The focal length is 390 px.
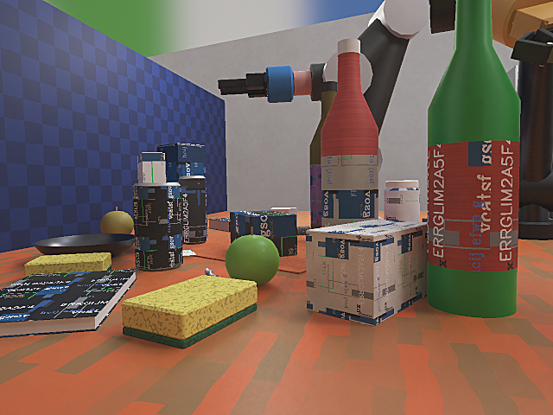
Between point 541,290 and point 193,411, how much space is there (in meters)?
0.39

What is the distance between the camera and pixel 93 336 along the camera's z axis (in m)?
0.31

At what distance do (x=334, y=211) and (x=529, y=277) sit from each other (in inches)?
9.61

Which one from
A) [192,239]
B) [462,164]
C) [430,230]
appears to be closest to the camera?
[462,164]

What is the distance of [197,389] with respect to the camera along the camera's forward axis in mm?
224

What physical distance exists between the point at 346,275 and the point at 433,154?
138 millimetres

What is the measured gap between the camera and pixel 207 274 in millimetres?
495

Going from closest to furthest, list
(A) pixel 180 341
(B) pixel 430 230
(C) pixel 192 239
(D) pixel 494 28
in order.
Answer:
(A) pixel 180 341 < (B) pixel 430 230 < (D) pixel 494 28 < (C) pixel 192 239

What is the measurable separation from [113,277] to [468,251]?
372 mm

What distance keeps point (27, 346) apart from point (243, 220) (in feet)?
1.23

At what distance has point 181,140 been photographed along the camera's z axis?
138.7cm

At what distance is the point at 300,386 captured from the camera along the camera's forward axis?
0.741 ft

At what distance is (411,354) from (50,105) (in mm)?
862

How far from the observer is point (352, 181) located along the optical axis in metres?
0.49

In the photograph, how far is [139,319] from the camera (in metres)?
0.30

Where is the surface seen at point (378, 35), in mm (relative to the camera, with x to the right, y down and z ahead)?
(222, -378, 856)

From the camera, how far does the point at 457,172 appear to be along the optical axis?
33.6cm

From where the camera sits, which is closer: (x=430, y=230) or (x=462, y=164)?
(x=462, y=164)

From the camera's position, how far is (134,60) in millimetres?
1118

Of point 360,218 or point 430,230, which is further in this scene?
point 360,218

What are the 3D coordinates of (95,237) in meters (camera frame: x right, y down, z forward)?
(-0.329, 0.054, 0.709)

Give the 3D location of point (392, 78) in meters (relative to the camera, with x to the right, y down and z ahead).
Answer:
(0.260, -0.289, 0.875)

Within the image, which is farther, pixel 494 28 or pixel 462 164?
pixel 494 28
